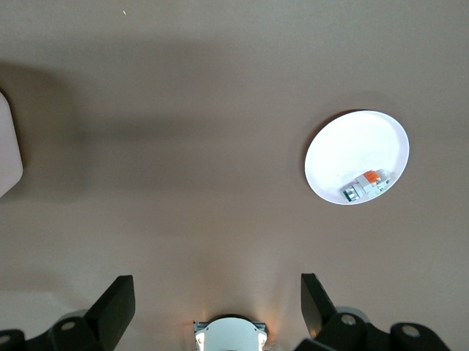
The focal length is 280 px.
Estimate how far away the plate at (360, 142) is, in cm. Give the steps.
Actual size ≈ 18.8 cm
Opposite edges: (308, 182), (405, 133)
Apparent size = √((405 − 308)² + (182 − 133)²) = 109 px
Distance = focal length × actual size ÷ apparent size = 280 × 18.8 ÷ 109 = 48.3 cm
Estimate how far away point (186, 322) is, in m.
0.741
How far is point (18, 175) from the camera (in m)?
0.506
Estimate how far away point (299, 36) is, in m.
0.430
